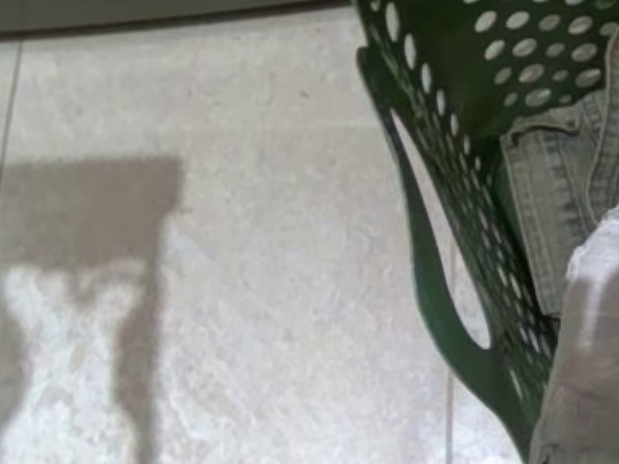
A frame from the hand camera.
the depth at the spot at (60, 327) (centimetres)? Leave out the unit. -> 79.1
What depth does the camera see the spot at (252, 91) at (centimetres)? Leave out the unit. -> 81.1
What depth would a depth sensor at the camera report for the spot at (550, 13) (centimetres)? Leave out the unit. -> 61.5
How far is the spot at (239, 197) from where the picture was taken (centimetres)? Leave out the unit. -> 78.6
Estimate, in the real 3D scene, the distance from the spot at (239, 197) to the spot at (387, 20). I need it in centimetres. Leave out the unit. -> 30.5
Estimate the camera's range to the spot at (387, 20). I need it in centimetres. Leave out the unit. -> 50.2
